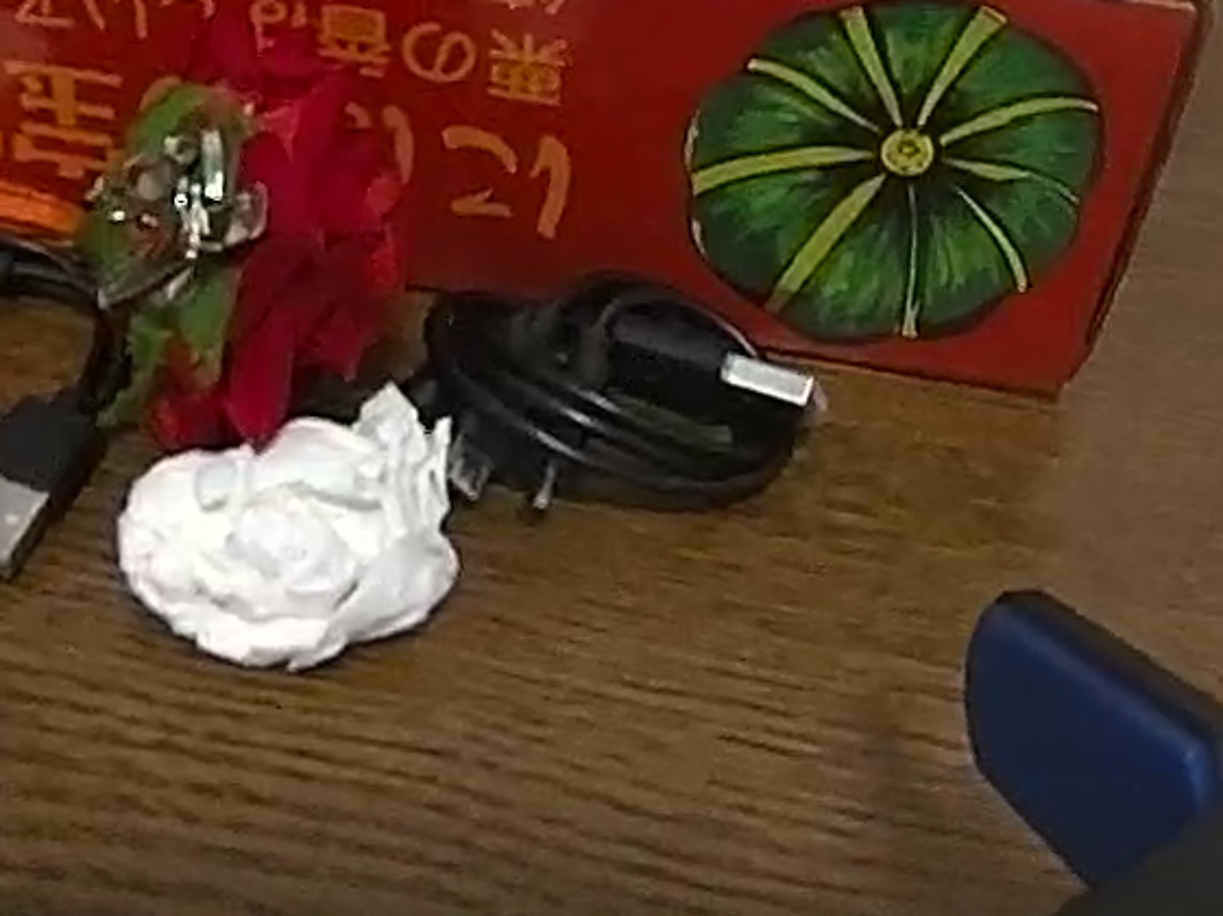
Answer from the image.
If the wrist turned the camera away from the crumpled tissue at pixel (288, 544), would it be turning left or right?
right
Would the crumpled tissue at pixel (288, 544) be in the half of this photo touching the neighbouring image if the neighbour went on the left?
yes
